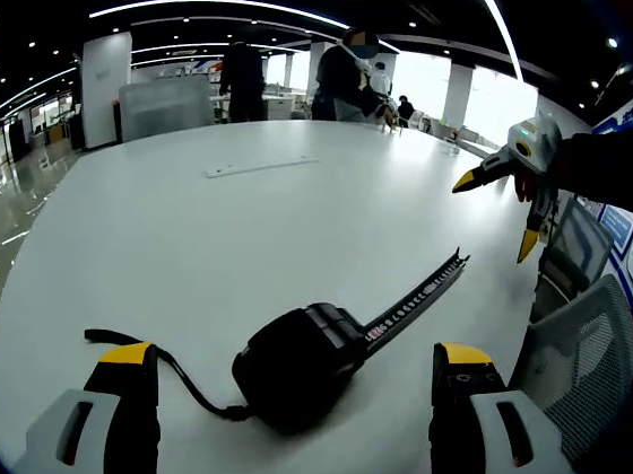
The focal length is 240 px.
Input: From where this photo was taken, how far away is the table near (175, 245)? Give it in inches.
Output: 10.9 inches
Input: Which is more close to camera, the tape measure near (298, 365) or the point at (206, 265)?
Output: the tape measure near (298, 365)
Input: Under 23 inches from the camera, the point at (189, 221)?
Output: yes
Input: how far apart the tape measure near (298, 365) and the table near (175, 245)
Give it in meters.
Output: 0.254 meters
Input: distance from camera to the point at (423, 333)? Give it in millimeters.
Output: 222 millimeters
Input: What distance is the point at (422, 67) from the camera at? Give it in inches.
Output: 171.0 inches
